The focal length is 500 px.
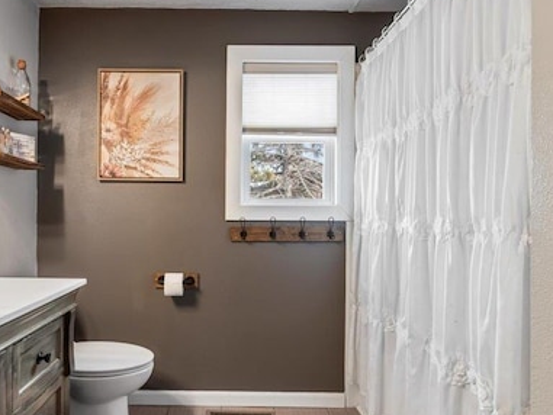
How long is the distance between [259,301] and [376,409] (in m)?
0.85

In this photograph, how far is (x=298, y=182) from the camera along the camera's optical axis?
2972 mm

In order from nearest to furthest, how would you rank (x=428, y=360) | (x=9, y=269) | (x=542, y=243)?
(x=542, y=243) < (x=428, y=360) < (x=9, y=269)

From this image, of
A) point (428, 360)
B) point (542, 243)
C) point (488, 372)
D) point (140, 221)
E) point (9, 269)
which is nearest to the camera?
point (542, 243)

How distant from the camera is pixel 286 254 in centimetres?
293

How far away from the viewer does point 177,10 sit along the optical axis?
286 cm

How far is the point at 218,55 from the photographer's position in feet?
9.47

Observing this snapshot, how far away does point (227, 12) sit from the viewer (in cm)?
290

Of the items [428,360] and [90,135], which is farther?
[90,135]

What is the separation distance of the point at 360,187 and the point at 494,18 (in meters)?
1.45

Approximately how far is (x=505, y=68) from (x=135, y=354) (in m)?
1.88

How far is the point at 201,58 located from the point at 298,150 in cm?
78

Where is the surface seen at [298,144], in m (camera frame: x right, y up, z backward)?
(0.12, 0.37, -2.98)

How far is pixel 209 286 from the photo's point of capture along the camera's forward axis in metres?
2.86

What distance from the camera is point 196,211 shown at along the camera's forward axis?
2859mm

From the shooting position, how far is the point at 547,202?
0.94m

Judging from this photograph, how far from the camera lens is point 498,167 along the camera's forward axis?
1.39m

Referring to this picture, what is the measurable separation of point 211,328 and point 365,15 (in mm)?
2037

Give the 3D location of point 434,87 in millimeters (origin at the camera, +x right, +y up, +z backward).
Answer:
(536, 413, -1825)

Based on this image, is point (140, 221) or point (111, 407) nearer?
point (111, 407)

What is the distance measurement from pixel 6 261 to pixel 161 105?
1.21 metres

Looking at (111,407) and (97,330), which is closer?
(111,407)

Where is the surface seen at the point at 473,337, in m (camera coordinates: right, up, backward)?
(0.56, -0.38, -1.52)
